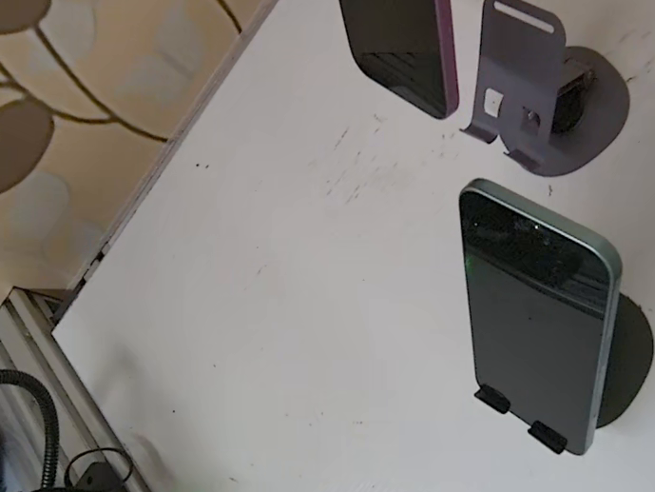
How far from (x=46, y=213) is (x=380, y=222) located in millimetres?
356

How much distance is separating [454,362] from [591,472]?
0.345 feet

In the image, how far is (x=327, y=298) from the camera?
1.544 ft

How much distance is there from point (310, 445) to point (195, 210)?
228 mm

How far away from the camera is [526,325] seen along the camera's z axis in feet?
0.89

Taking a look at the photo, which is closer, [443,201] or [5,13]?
[443,201]

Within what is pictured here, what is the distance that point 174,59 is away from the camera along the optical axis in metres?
0.65

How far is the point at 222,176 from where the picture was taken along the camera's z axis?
570 mm

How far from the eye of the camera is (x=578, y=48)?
420mm

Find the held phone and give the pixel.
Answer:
[399, 37]

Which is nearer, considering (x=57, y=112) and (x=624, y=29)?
(x=624, y=29)

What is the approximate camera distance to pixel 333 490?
1.381 feet

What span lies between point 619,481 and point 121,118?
53.2cm

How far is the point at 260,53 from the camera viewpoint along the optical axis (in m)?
0.59

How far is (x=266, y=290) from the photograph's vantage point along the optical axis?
0.51 m

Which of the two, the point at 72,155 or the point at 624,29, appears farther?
the point at 72,155

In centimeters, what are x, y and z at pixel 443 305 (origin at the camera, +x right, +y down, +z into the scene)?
(8.0, 3.8, 41.8)

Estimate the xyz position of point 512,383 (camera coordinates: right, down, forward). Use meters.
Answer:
(0.097, 0.067, 0.314)
